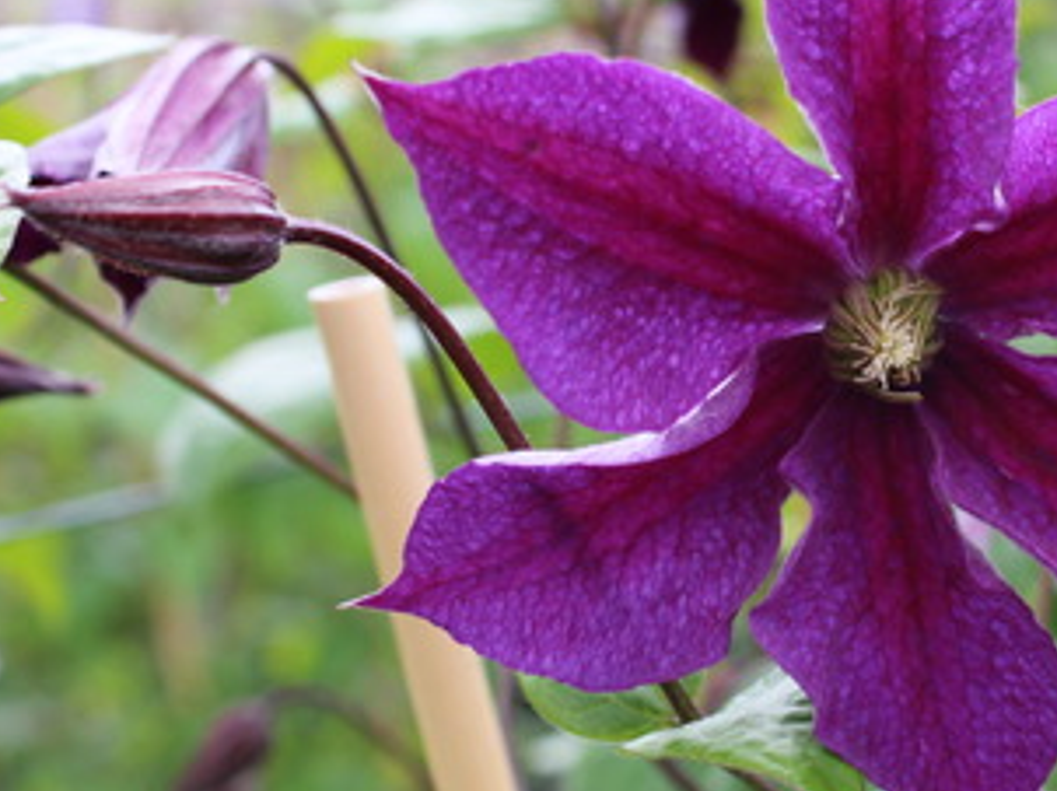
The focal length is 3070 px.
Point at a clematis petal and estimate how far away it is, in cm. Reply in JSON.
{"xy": [617, 225], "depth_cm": 36.6}
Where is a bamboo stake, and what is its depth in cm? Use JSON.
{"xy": [386, 526], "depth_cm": 45.7}
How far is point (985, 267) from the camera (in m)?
0.385
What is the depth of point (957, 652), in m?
0.374
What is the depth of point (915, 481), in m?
0.386
